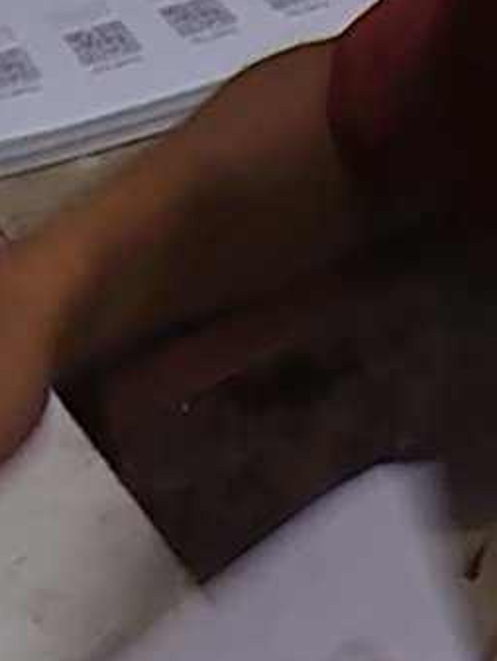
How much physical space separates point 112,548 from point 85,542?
0.49 inches

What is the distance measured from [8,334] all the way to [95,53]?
0.33 m

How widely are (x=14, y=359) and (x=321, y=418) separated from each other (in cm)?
116.6

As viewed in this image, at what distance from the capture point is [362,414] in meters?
1.45

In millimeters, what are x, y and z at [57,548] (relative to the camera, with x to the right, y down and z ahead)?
(-83, 95, 491)

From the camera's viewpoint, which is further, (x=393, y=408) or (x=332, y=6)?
(x=393, y=408)

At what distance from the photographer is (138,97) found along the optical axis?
0.56 metres

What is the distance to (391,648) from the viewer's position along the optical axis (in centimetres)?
30.6

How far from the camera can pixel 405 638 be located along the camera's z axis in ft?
1.01

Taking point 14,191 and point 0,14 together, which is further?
point 0,14

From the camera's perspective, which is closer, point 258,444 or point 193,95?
point 193,95

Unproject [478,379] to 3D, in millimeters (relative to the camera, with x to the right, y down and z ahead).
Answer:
(302, 65, 1510)

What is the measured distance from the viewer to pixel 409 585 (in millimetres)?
313

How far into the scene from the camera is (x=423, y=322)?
1.51m

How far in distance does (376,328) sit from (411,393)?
97 millimetres

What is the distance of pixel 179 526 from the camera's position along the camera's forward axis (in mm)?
1249

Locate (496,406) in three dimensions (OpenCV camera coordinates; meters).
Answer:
(0.327, 0.101, 1.518)

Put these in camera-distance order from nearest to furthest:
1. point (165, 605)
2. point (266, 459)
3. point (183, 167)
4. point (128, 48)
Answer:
1. point (183, 167)
2. point (165, 605)
3. point (128, 48)
4. point (266, 459)

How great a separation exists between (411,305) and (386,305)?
0.03m

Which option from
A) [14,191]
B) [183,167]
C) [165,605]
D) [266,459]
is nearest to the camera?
[183,167]

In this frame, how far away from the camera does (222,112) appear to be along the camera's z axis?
440 mm

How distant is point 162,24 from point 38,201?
143mm

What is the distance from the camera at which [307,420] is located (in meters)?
1.43
